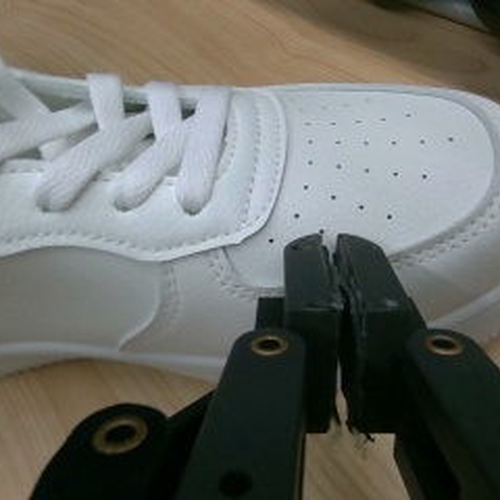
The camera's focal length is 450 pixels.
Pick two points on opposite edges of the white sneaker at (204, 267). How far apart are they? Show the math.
True size ≈ 8.2 cm
Edge pixels: (204, 88), (204, 376)
Size in pixels = 376 − 88 = 288 px
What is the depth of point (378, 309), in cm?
7.4
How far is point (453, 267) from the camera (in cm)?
10.1
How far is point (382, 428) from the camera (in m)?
0.08
